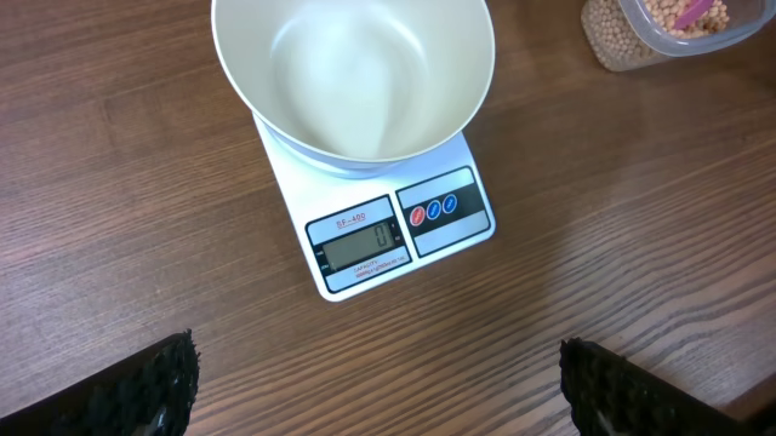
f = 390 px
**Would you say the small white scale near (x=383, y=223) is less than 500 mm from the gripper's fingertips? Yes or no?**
yes

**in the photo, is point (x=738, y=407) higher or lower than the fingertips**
lower

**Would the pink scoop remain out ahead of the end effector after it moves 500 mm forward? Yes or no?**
no

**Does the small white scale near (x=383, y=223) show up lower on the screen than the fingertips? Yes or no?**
no

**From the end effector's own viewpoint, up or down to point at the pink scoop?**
up

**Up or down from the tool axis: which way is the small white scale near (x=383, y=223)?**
down

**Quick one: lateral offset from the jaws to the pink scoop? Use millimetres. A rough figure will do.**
right by 247 mm

